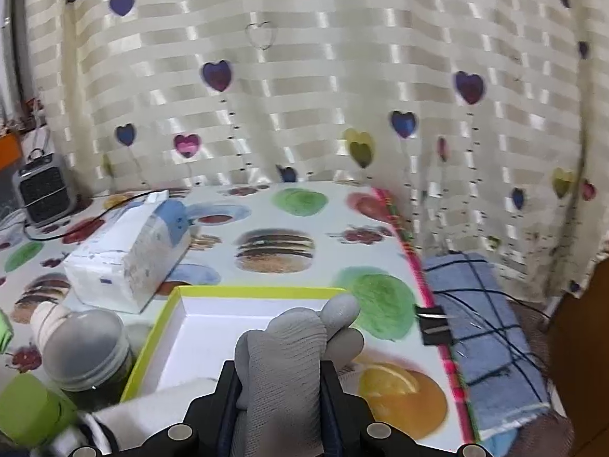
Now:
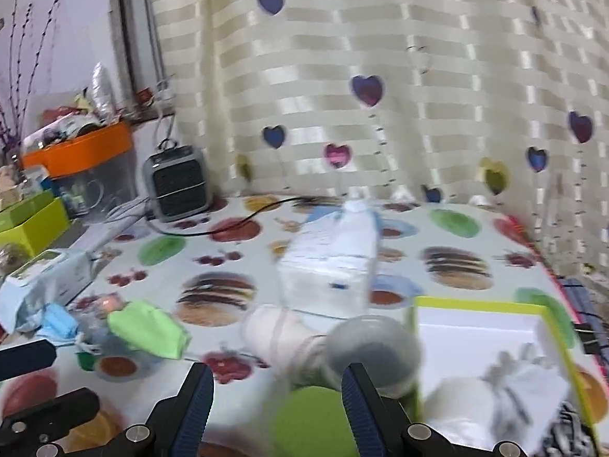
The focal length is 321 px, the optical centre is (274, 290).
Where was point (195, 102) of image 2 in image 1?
[60, 110]
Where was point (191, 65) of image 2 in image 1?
[54, 76]
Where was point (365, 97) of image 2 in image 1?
[215, 83]
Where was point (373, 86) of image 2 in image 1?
[221, 71]
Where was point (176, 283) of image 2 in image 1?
[20, 286]
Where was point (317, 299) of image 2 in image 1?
[95, 294]
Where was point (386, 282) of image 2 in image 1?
[184, 271]
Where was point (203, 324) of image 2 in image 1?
[24, 322]
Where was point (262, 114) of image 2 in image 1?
[116, 114]
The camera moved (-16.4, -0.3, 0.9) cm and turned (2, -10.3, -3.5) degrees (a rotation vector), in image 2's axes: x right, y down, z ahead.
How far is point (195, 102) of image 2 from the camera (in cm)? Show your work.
Same point in image 1: (60, 110)
Lens distortion: too large to triangulate
Depth by eye: about 51.7 cm
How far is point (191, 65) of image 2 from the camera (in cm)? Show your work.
Same point in image 1: (54, 76)
Lens distortion: too large to triangulate
Depth by eye: about 46.4 cm
